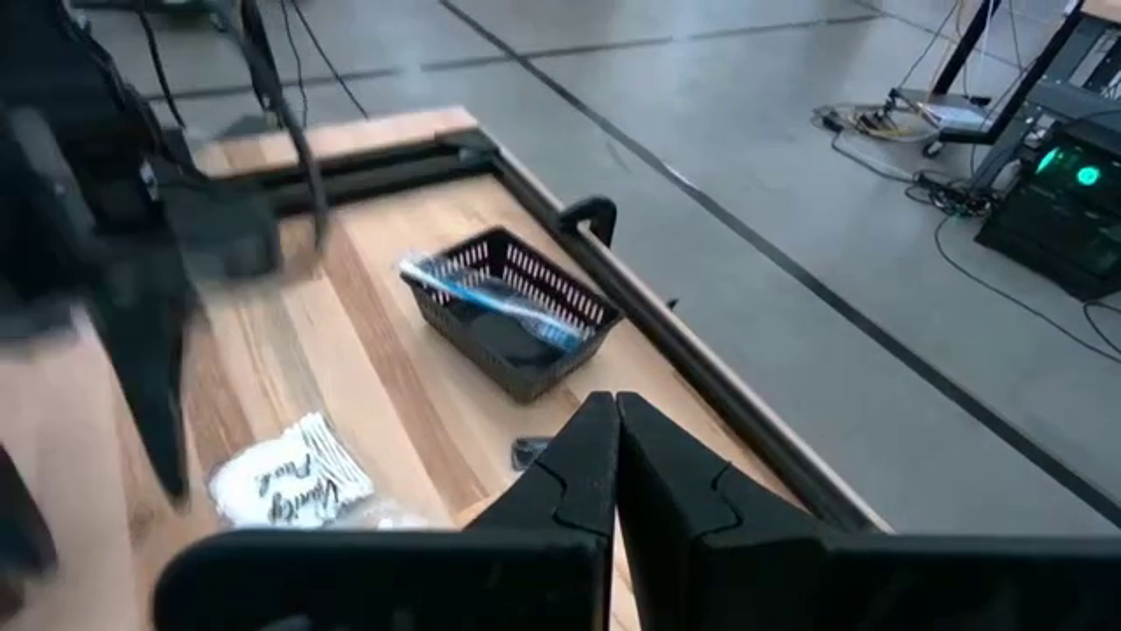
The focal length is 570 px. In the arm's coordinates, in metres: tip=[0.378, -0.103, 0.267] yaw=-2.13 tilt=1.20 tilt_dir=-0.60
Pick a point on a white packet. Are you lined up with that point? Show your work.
White packet: at (289, 474)
Where the gripper would land if lowered straight down: below the picture
Offset right in the picture ≈ -0.170 m
Offset up in the picture ≈ 0.149 m
Picture right, in the arm's axes = (cos(yaw), sin(yaw)) = (cos(-2.13), sin(-2.13)) = (-0.531, -0.848)
Picture up, in the arm's axes = (-sin(yaw), cos(yaw)) = (0.848, -0.531)
Move = offset right × picture right + offset up × picture up = -0.170 × (-0.531, -0.848) + 0.149 × (0.848, -0.531) = (0.217, 0.065) m
New position = tip + move = (0.378, -0.103) + (0.217, 0.065) = (0.595, -0.038) m
Length of the move = √(0.217² + 0.065²) = 0.227 m
Lined up (within 0.02 m)? 0.227 ≥ 0.02, so no
